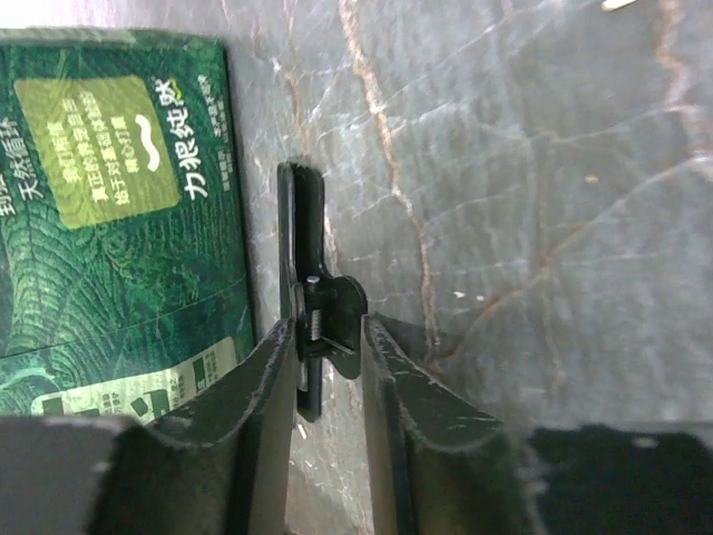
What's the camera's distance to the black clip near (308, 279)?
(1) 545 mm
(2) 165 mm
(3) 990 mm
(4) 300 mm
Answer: (2) 165 mm
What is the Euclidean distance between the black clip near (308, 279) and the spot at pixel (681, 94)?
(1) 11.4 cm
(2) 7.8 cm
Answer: (1) 11.4 cm
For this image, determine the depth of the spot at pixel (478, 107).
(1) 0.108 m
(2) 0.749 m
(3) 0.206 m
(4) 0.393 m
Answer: (1) 0.108 m
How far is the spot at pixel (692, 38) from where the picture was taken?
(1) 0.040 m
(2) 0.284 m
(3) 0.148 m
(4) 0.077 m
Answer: (4) 0.077 m
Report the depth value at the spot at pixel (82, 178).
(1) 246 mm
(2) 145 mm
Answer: (2) 145 mm
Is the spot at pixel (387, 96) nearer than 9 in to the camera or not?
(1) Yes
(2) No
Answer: (1) Yes
